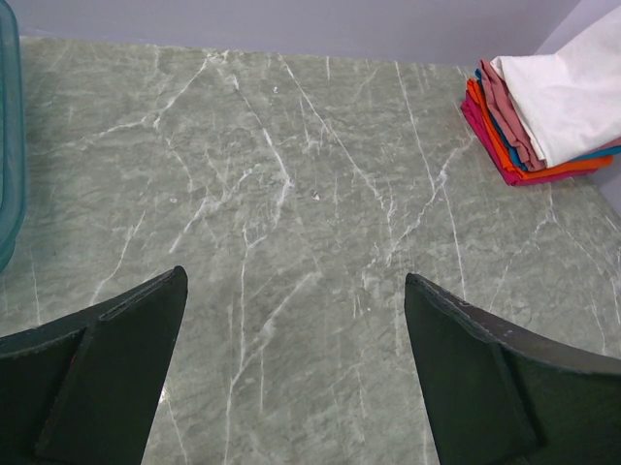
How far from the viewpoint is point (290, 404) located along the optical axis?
36.3cm

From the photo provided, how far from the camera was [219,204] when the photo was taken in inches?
17.64

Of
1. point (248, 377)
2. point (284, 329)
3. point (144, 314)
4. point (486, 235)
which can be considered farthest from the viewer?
point (486, 235)

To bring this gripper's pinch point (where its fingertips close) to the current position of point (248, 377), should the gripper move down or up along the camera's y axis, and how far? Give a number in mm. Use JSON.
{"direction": "down", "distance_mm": 119}

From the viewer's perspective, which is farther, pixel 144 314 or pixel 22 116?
pixel 22 116

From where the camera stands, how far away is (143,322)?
11.1 centimetres

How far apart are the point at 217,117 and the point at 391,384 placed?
0.399 meters

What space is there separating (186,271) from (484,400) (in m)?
0.356

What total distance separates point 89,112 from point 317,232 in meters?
0.312

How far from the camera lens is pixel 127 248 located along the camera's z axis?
1.276ft

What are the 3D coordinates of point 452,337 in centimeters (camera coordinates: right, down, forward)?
(3.7, 2.7, 9.9)

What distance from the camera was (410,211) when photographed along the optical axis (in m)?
0.539

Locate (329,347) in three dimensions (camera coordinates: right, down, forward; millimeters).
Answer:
(22, 119, 404)

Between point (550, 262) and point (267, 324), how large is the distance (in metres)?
0.458

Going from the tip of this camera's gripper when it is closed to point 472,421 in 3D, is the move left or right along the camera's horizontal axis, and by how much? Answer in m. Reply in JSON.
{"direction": "right", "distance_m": 0.044}

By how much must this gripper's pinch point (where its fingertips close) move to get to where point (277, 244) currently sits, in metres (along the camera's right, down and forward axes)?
(-0.032, -0.007, 0.296)

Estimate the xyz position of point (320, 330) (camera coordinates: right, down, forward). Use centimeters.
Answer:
(1.2, 10.3, 40.9)

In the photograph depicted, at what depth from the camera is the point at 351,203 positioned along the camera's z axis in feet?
1.680

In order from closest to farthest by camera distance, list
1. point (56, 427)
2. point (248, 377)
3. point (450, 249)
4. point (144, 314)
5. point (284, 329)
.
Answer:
point (56, 427), point (144, 314), point (248, 377), point (284, 329), point (450, 249)

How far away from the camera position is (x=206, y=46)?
0.580 metres

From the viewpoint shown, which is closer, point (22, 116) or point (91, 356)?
point (91, 356)

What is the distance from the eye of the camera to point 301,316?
41.1 cm

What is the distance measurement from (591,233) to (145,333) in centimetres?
76.2

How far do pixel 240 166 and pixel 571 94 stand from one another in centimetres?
56.4

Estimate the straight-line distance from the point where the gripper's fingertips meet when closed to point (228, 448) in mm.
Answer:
255

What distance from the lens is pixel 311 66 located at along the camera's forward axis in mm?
636

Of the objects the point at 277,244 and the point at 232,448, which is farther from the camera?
the point at 277,244
